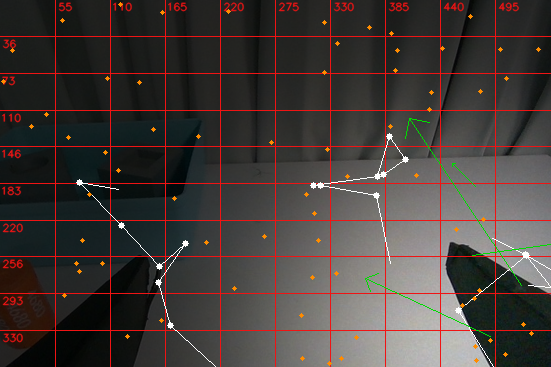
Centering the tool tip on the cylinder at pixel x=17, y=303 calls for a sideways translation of twenty-three centimetres to the left.
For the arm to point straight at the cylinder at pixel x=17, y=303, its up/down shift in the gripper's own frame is twenty centimetres down.
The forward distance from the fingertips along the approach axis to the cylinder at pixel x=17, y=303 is sixteen centimetres.
